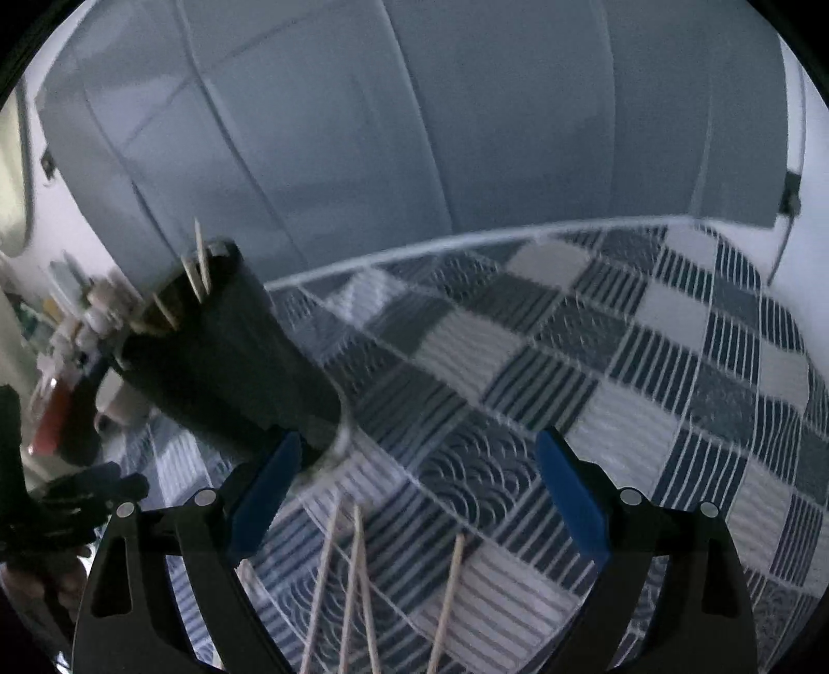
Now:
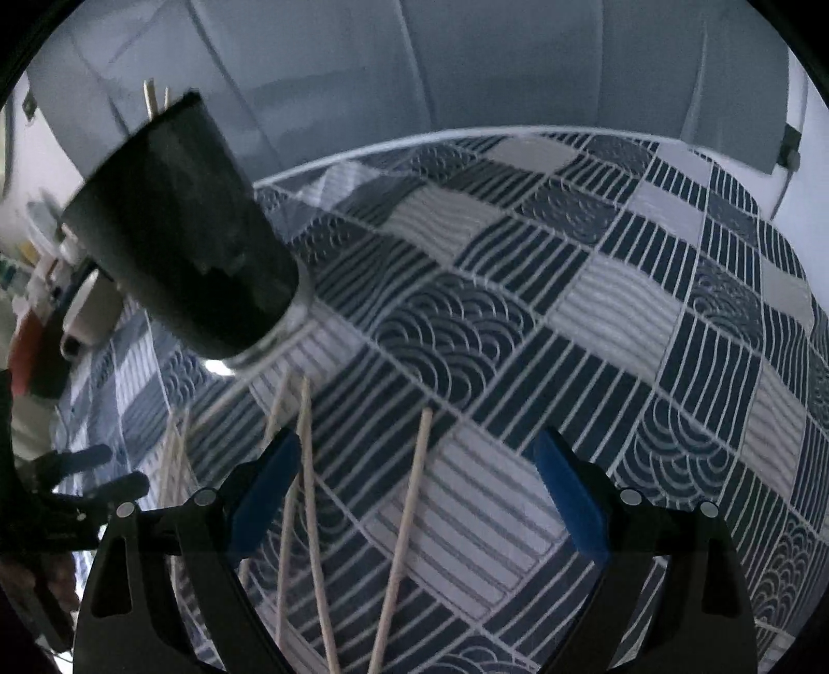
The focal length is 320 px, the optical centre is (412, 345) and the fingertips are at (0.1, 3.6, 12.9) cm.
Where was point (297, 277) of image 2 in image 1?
[339, 407]
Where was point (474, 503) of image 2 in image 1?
[497, 602]
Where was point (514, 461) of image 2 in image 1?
[528, 572]
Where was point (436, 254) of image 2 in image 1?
[464, 390]
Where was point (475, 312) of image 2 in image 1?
[499, 451]
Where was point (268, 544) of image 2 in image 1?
[329, 631]
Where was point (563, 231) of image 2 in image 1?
[577, 358]
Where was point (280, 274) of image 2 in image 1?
[325, 412]
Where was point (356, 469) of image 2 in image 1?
[403, 579]
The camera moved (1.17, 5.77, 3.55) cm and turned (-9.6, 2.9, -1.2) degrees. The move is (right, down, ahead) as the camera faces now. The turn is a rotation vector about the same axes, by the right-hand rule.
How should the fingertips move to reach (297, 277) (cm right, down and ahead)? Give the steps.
Match in image 1: (339, 407)
Lens distortion: too large to triangulate
Estimated depth ≈ 21.5 cm
Right of the camera ≈ -8.3 cm
Down from the camera ≈ -4.9 cm
From the fingertips = (right, down, depth) - fingertips = (-8.3, -4.9, 21.5) - (0.1, 3.6, 12.9) = (-8.4, -8.5, 8.6) cm
Between the fingers? no
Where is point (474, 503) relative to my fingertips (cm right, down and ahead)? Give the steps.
Match in image 1: (497, 602)
Lens distortion: too large to triangulate
Estimated depth ≈ 13.2 cm
Right of the camera ≈ 2.8 cm
Down from the camera ≈ 7.3 cm
From the fingertips = (right, down, depth) - fingertips = (2.8, 7.3, 13.2) - (0.1, 3.6, 12.9) = (2.7, 3.7, 0.3) cm
Between the fingers? no
